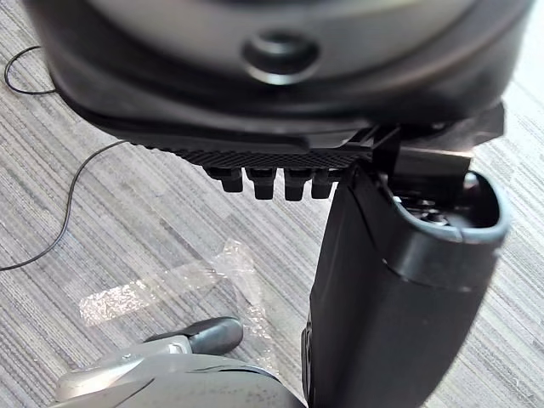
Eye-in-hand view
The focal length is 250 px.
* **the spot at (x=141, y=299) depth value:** 53.3 cm
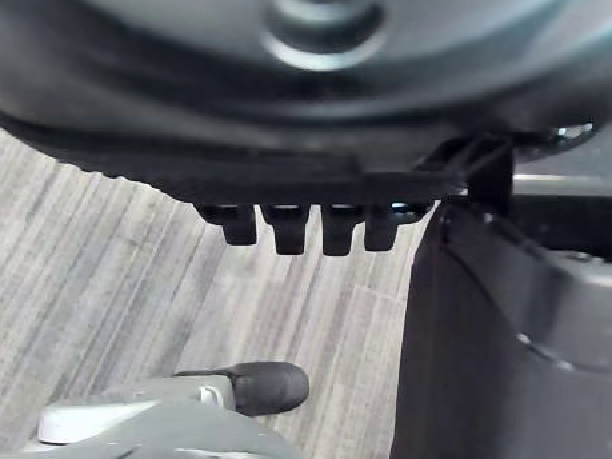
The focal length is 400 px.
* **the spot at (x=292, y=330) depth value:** 55.0 cm
